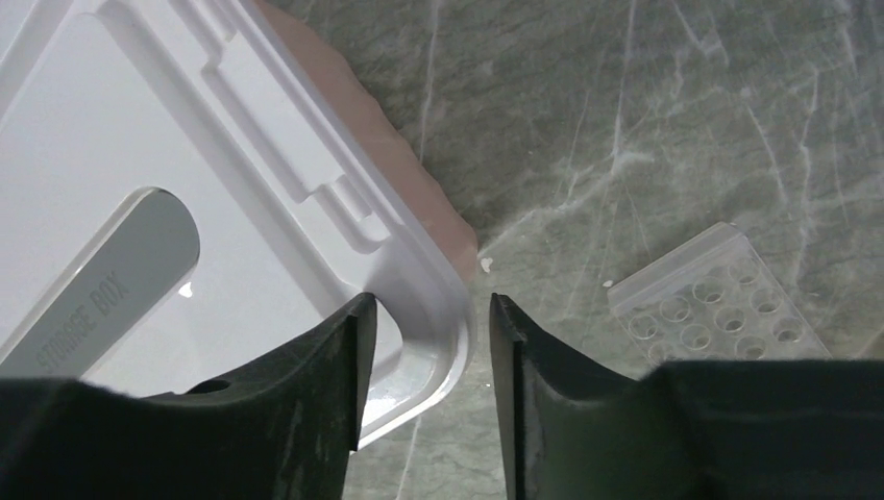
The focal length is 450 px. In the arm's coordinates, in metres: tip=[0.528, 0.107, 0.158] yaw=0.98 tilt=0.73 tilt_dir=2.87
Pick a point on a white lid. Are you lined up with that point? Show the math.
White lid: at (161, 98)
Where the gripper would land, going straight down: (432, 304)
Gap right in the image ≈ -0.090 m
Gap up in the image ≈ 0.068 m
Image right, in the arm's axes = (cos(yaw), sin(yaw)) = (cos(0.98), sin(0.98)) = (0.557, 0.830)
Image up, in the arm's axes = (-sin(yaw), cos(yaw)) = (-0.830, 0.557)
Move = gap right × image right + gap up × image up = -0.090 × (0.557, 0.830) + 0.068 × (-0.830, 0.557) = (-0.107, -0.037) m
Goal = tip + move = (0.528, 0.107) + (-0.107, -0.037) = (0.421, 0.070) m
Distance to move = √((-0.107)² + (-0.037)²) = 0.113 m
Lined up (within 0.02 m)? 0.113 ≥ 0.02, so no
